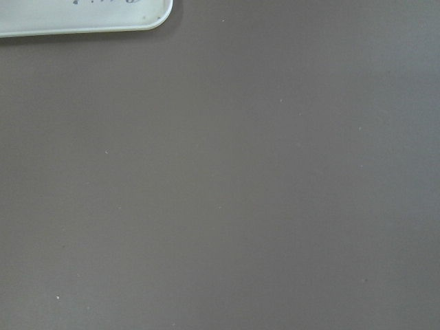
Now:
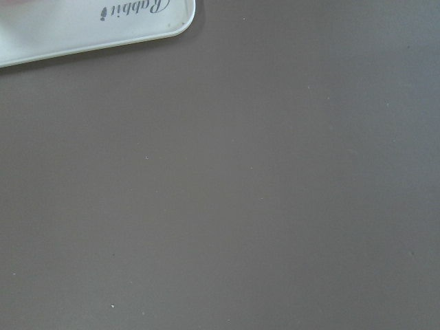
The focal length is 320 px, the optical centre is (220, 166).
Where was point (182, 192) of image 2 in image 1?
[139, 192]
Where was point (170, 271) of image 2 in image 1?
[118, 270]
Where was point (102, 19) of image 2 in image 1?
[74, 2]
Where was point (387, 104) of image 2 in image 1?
[358, 128]
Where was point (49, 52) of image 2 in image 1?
[15, 31]
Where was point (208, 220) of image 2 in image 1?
[163, 224]
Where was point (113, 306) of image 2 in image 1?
[58, 297]
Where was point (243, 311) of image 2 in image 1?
[187, 318]
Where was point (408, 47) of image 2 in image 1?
[389, 71]
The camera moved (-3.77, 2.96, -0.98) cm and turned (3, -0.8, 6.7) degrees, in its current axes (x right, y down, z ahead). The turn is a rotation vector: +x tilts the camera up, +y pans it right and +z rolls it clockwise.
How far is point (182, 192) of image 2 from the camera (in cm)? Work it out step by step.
Same point in image 1: (139, 192)
Lens distortion: small
With the camera's turn undone = (139, 192) rotated by (-3, 0.8, -6.7) degrees = (148, 218)
Disparity in x = 148 - 182 = -34 px
Pixels from centre = 148 - 220 = -72 px
Depth = (focal length * move right - pixels from centre * move ahead) / disparity = (320 * (-3.77) - (-72) * (-0.98)) / (-34) = (-1206.4 - 70.56) / (-34) = -1276.96 / (-34) = 37.6 cm
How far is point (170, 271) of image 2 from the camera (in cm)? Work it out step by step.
Same point in image 1: (118, 270)
Lens distortion: small
With the camera's turn undone = (118, 270) rotated by (-3, 0.8, -6.7) degrees = (135, 300)
Disparity in x = 135 - 170 = -35 px
Pixels from centre = 135 - 220 = -85 px
Depth = (focal length * move right - pixels from centre * move ahead) / disparity = (320 * (-3.77) - (-85) * (-0.98)) / (-35) = (-1206.4 - 83.3) / (-35) = -1289.7 / (-35) = 36.8 cm
